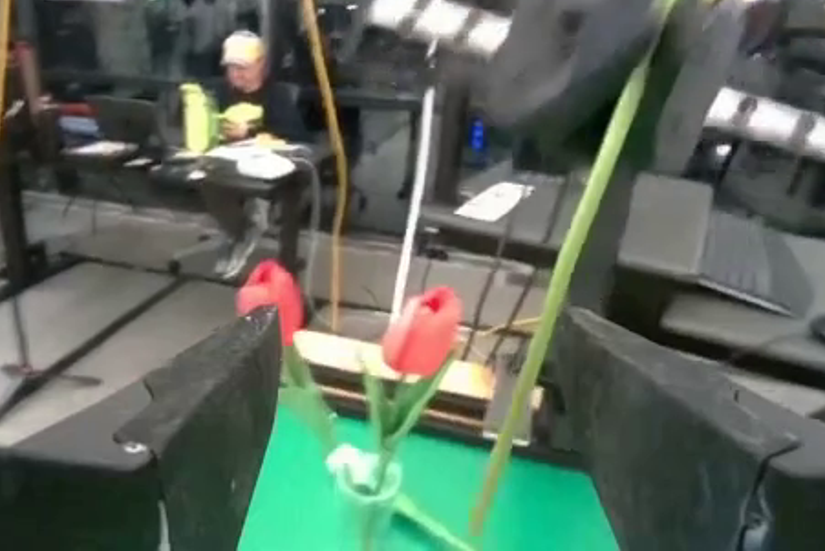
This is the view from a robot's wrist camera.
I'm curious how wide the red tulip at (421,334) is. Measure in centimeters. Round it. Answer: approximately 3 cm
